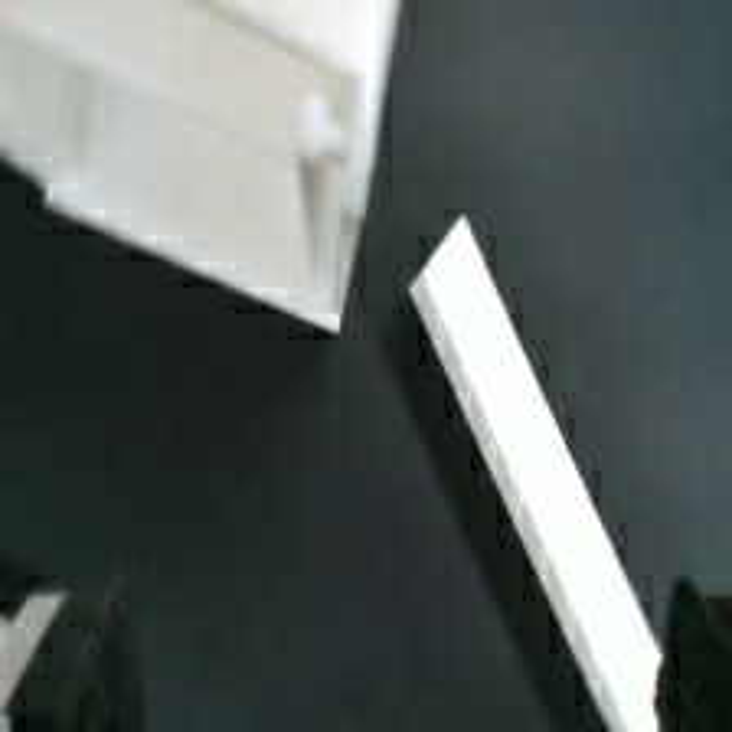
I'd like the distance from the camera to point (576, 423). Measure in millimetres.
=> Roughly 227 millimetres.
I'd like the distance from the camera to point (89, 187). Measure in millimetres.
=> Roughly 209 millimetres.
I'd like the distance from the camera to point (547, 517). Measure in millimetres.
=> Roughly 194 millimetres.
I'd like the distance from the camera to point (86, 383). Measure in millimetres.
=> Roughly 210 millimetres.
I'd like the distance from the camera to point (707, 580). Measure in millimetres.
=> Roughly 230 millimetres.
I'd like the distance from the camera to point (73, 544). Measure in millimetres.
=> Roughly 209 millimetres.
